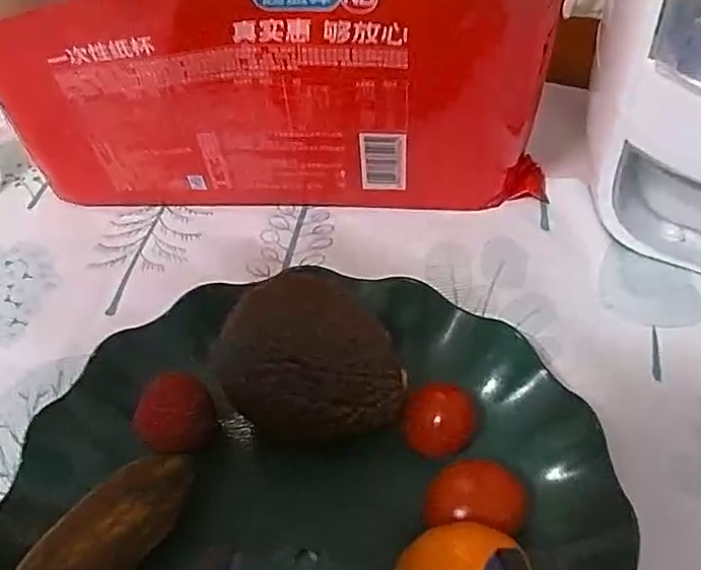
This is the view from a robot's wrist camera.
> Could you check which is nearer to the camera, the dark avocado at pixel (308,369) or point (166,283)?
dark avocado at pixel (308,369)
> What's the distance between the red lychee at pixel (174,412) and the dark avocado at pixel (308,369)? Measure in inches. Leave out the unit.
2.3
> How far off is point (681,418) from whoever took this picture? Measure in inches. Leave out the unit.
9.7
> I need to know: is the red lychee at pixel (174,412) over 5 inches from the camera?
yep
> Find how much deeper point (642,434) is than point (470,470) in this image. Measure in inches. Leave out the unit.
1.4
> Need depth of point (671,19) from the camera. Measure in inches. Leave out the unit.
8.4
> Is point (92,519) less than 4 inches out from the lens?
nope
